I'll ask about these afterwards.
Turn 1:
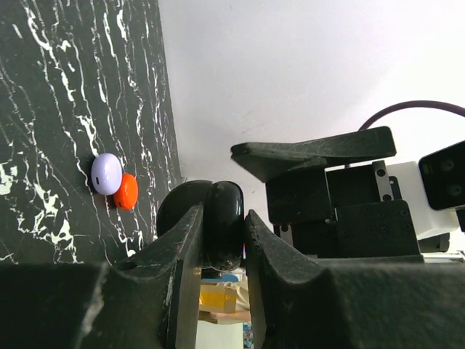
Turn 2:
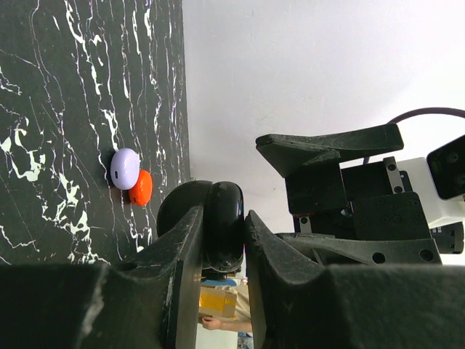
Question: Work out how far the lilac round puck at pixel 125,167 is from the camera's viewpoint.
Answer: roughly 32.4 centimeters

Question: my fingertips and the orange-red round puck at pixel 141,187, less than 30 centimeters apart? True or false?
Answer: true

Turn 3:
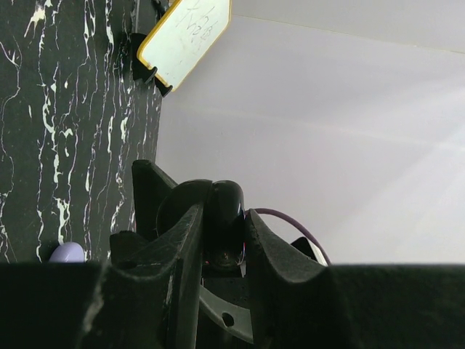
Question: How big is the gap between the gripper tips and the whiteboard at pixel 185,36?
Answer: roughly 43.6 centimeters

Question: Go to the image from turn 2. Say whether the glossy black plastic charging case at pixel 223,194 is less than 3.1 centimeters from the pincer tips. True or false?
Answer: true

